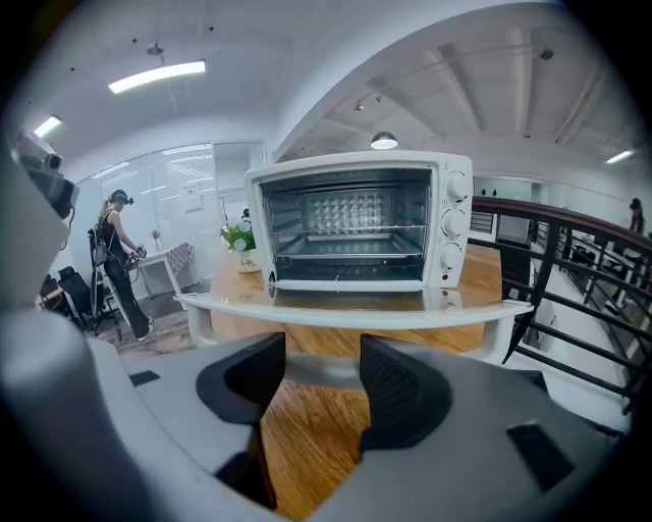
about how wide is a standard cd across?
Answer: about 12 cm
please estimate depth for the spot at pixel column 259, row 253
[cm] Round it. Number only.
Answer: 32
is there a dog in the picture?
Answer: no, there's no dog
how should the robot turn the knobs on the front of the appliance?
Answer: grip gently and twist slowly
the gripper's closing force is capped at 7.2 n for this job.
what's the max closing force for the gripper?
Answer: 7.2 n
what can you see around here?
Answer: a white toaster oven on a table, a potted plant, a dark railing, a person in a cap, and the black gripper fingers.
